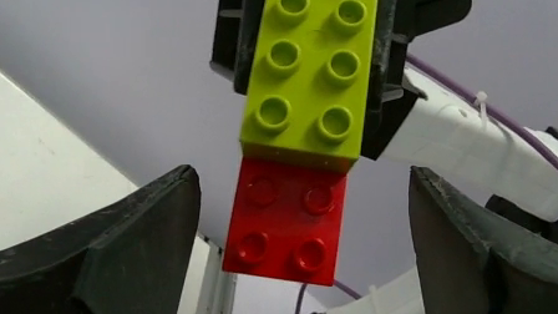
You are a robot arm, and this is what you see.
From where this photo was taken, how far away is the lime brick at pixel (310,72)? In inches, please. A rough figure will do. roughly 5 in
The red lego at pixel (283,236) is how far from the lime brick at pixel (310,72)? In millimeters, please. roughly 46 mm
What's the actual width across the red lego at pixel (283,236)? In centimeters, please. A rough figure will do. roughly 3 cm
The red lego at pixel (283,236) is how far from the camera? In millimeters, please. roughly 136 mm
